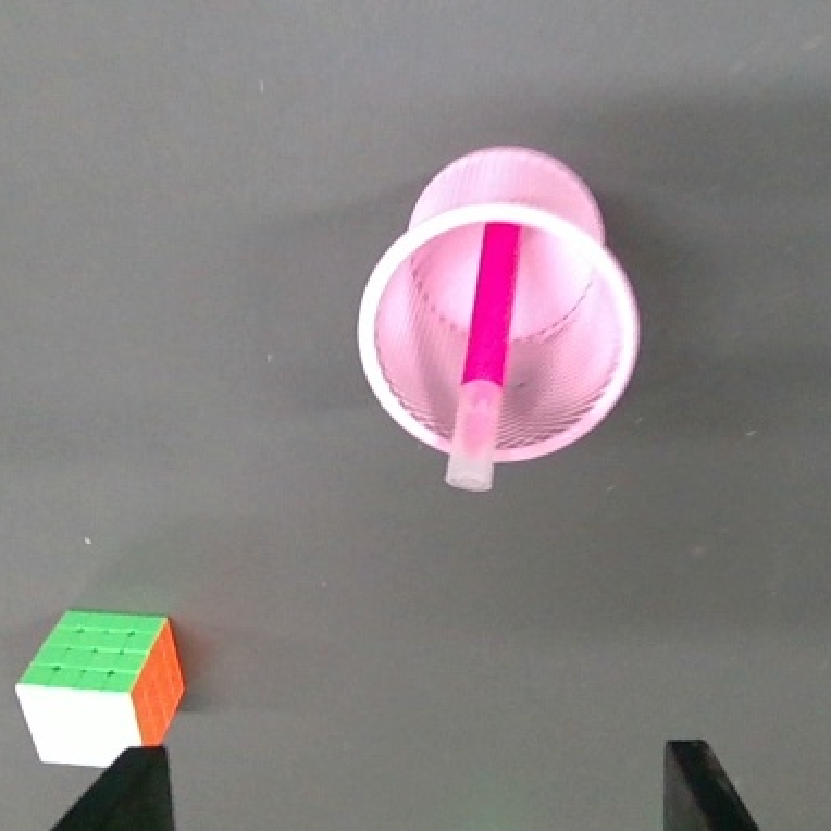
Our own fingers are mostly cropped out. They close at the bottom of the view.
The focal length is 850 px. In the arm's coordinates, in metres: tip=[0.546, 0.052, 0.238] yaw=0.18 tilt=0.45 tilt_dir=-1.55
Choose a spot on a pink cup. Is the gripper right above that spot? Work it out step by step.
Pink cup: at (566, 318)
Spot straight below the gripper: (471, 455)
Gap right in the image ≈ 0.034 m
Gap up in the image ≈ 0.011 m
Image right, in the arm's axes = (cos(yaw), sin(yaw)) = (cos(0.18), sin(0.18)) = (0.984, 0.179)
Image up, in the arm's axes = (-sin(yaw), cos(yaw)) = (-0.179, 0.984)
Move = gap right × image right + gap up × image up = 0.034 × (0.984, 0.179) + 0.011 × (-0.179, 0.984) = (0.031, 0.017) m
Goal = tip + move = (0.546, 0.052) + (0.031, 0.017) = (0.577, 0.069) m
Distance to move = √(0.031² + 0.017²) = 0.035 m
Lined up (within 0.02 m)? 0.035 ≥ 0.02, so no
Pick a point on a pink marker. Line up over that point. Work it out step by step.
Pink marker: at (490, 333)
Spot straight below the gripper: (471, 455)
Gap right in the image ≈ 0.004 m
Gap up in the image ≈ 0.030 m
Image right, in the arm's axes = (cos(yaw), sin(yaw)) = (cos(0.18), sin(0.18)) = (0.984, 0.179)
Image up, in the arm's axes = (-sin(yaw), cos(yaw)) = (-0.179, 0.984)
Move = gap right × image right + gap up × image up = 0.004 × (0.984, 0.179) + 0.030 × (-0.179, 0.984) = (-0.001, 0.030) m
Goal = tip + move = (0.546, 0.052) + (-0.001, 0.030) = (0.545, 0.082) m
Distance to move = √((-0.001)² + 0.030²) = 0.030 m
Lined up to begin with (within 0.02 m)? 0.030 ≥ 0.02, so no
